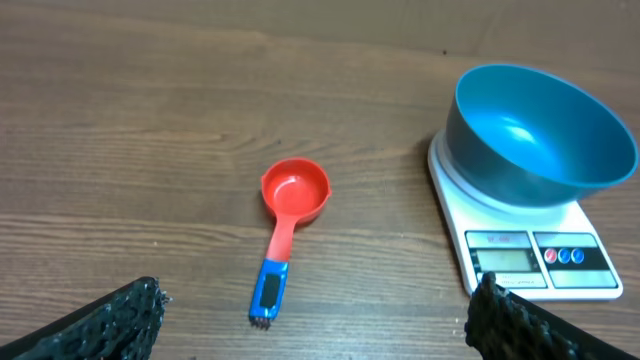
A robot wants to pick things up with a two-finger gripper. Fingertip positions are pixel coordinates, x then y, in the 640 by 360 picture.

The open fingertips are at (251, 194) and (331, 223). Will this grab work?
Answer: Yes

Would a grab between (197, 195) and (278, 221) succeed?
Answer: No

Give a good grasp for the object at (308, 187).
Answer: [[251, 199], [326, 227]]

